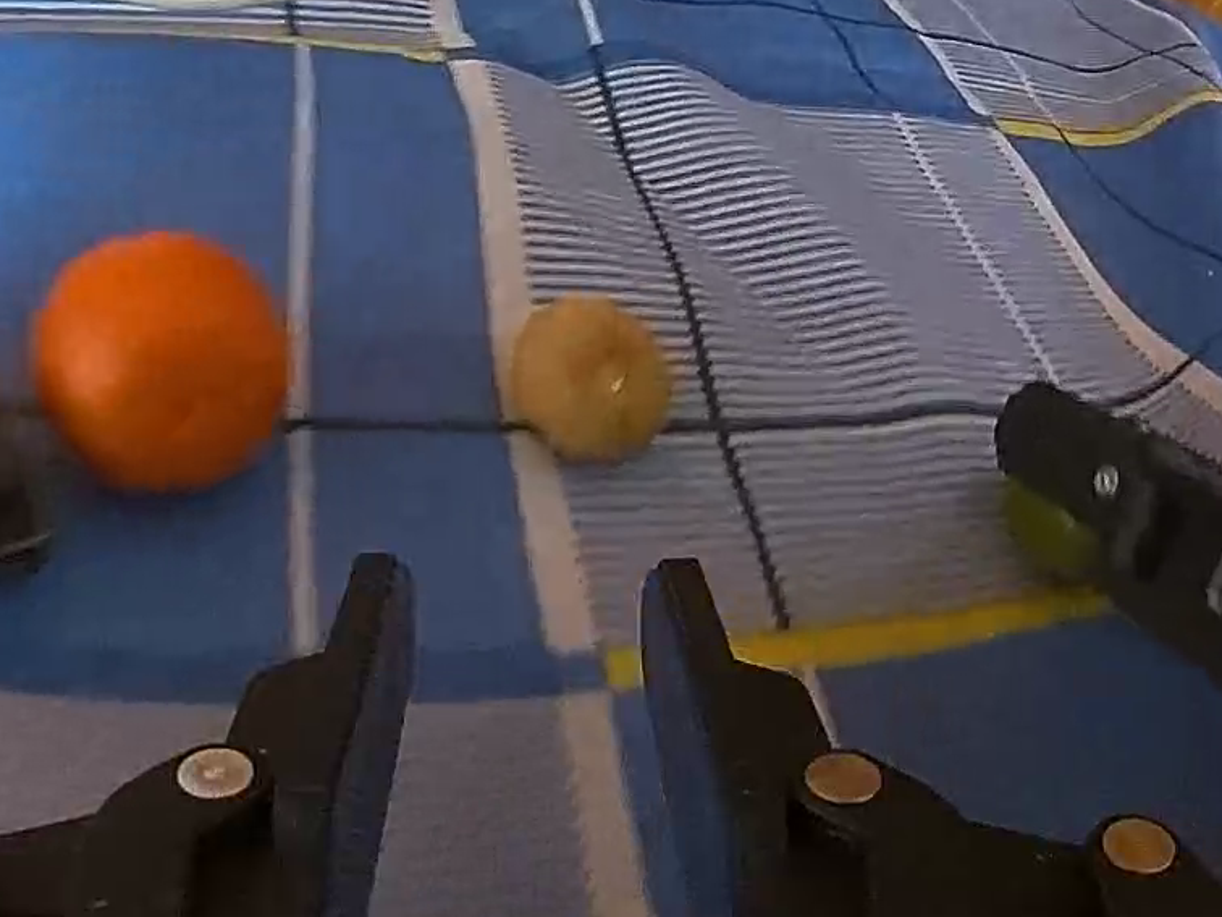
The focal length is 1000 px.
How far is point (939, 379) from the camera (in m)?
0.20
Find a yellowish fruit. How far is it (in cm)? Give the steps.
Location: (590, 376)
Edge pixels: (520, 330), (658, 434)
Size in pixels = √((658 − 520)² + (434 − 330)²) = 173 px
True size ≈ 2.9 cm
Depth = focal length × true size / size in pixels = 1000 × 2.9 / 173 = 16.8 cm
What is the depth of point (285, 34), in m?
0.23
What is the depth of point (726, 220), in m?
0.22
